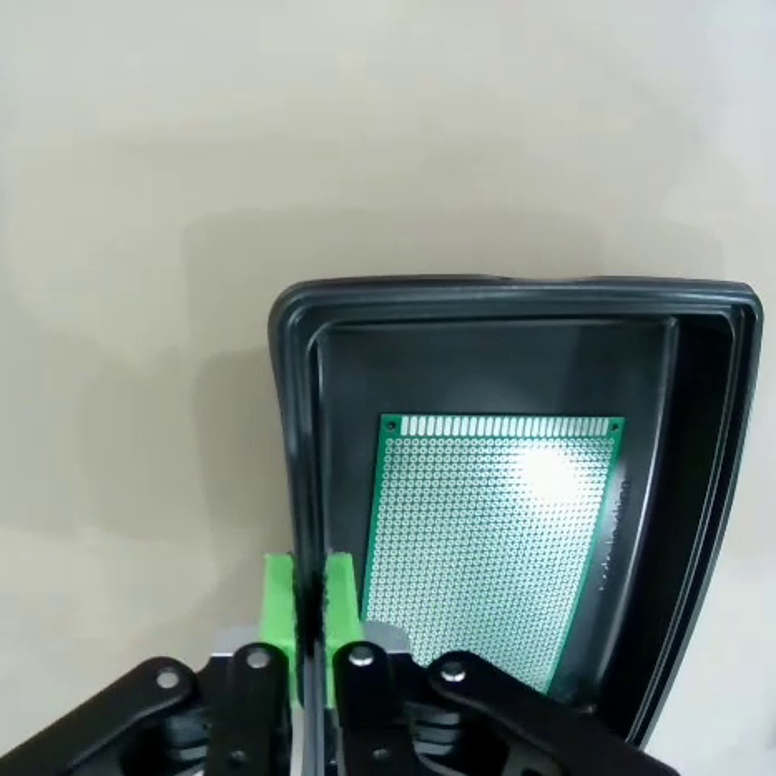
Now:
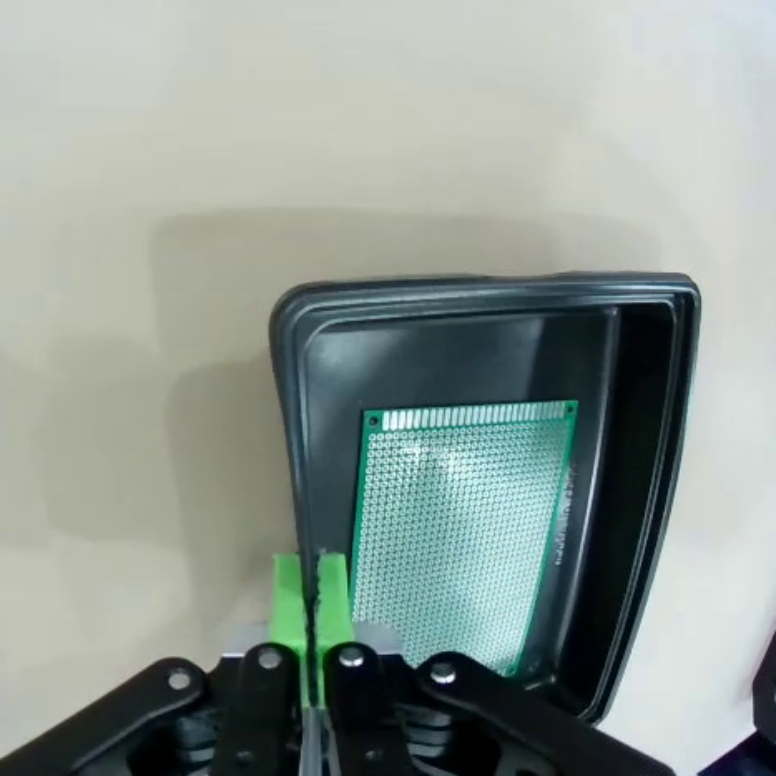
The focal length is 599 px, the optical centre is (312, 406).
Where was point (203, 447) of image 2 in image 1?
[182, 390]
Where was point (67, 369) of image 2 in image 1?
[47, 299]
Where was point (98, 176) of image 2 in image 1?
[88, 107]
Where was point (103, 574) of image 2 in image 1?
[76, 517]
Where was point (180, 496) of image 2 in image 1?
[156, 440]
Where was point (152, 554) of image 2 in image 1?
[125, 501]
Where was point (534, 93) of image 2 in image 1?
[560, 35]
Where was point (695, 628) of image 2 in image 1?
[735, 656]
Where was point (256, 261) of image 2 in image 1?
[245, 195]
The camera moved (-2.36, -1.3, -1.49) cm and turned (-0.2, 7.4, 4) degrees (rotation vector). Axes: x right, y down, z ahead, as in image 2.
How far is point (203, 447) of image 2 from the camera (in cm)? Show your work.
In image 1: (182, 390)
Lens distortion: small
With the camera's turn undone = (182, 390) rotated by (0.2, -7.4, -4) degrees = (97, 399)
Shift in x = 97 - 203 = -106 px
Pixels from centre = 97 - 312 = -215 px
Depth = (focal length * move right - pixels from centre * move ahead) / shift = (599 * (-2.36) - (-215) * (-1.49)) / (-106) = (-1413.64 - 320.35) / (-106) = -1733.99 / (-106) = 16.4 cm
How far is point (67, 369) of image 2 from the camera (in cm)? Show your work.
In image 1: (47, 299)
Lens distortion: too large to triangulate
Depth by eye ~ 14.6 cm
